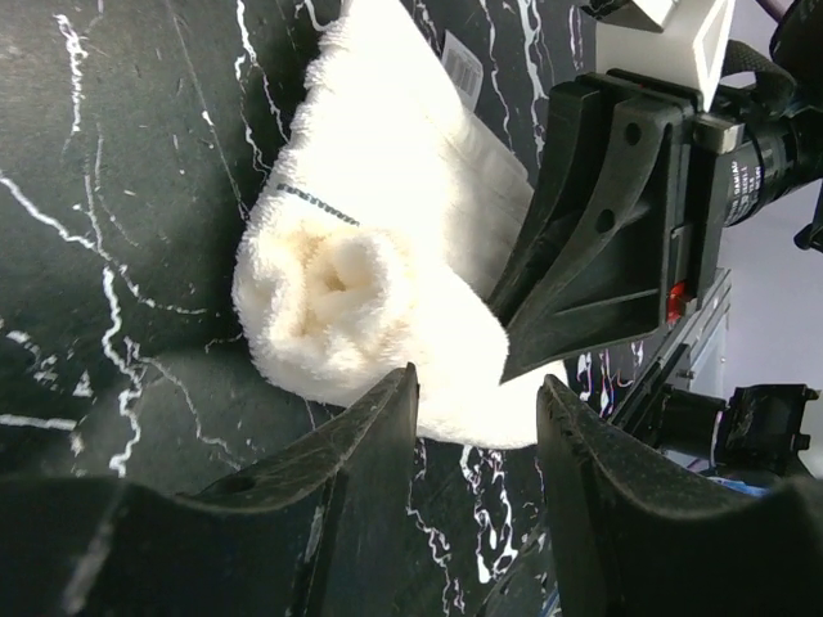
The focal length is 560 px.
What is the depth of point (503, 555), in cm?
35.0
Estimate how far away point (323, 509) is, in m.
0.07
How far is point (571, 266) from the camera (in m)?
0.22
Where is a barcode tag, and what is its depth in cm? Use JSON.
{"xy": [462, 64], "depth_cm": 25.5}
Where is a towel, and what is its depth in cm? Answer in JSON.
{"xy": [390, 320], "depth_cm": 16.8}
